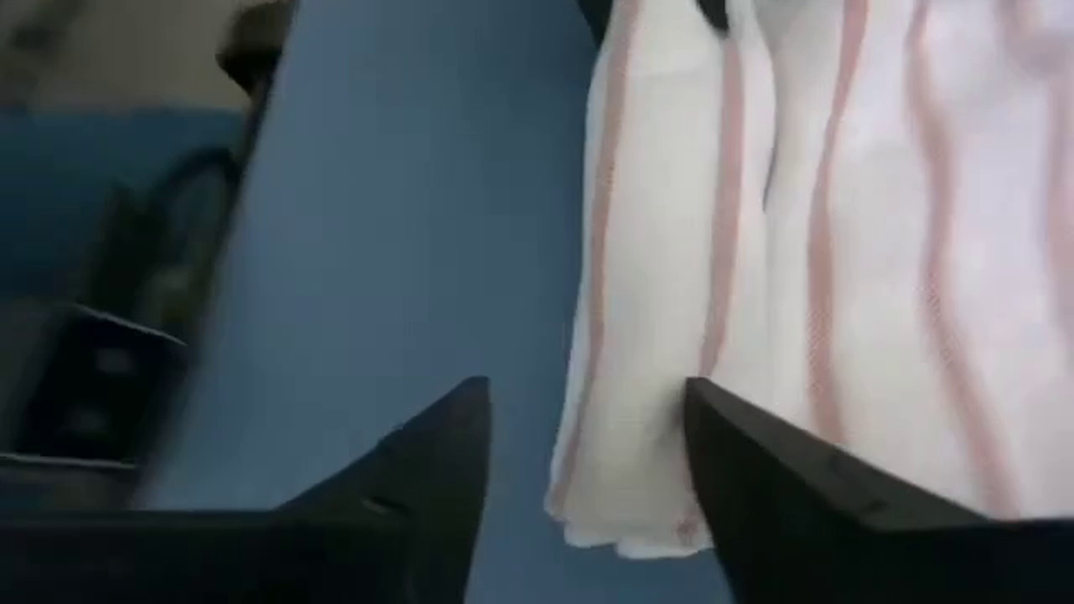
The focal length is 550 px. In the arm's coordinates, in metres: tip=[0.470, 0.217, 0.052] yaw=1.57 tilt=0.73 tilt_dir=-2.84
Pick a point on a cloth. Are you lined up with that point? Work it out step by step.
Cloth: at (881, 326)
Where the gripper would land if lowered straight down: (592, 396)
Gap right in the picture ≈ 0.066 m
Gap up in the picture ≈ 0.019 m
Picture right, in the arm's axes = (cos(yaw), sin(yaw)) = (cos(1.57), sin(1.57)) = (0.001, 1.000)
Picture up, in the arm's axes = (-sin(yaw), cos(yaw)) = (-1.000, 0.001)
Move = gap right × picture right + gap up × picture up = 0.066 × (0.001, 1.000) + 0.019 × (-1.000, 0.001) = (-0.019, 0.066) m
Goal = tip + move = (0.470, 0.217) + (-0.019, 0.066) = (0.451, 0.283) m
Distance to move = √((-0.019)² + 0.066²) = 0.069 m
Lined up (within 0.02 m)? 0.069 ≥ 0.02, so no
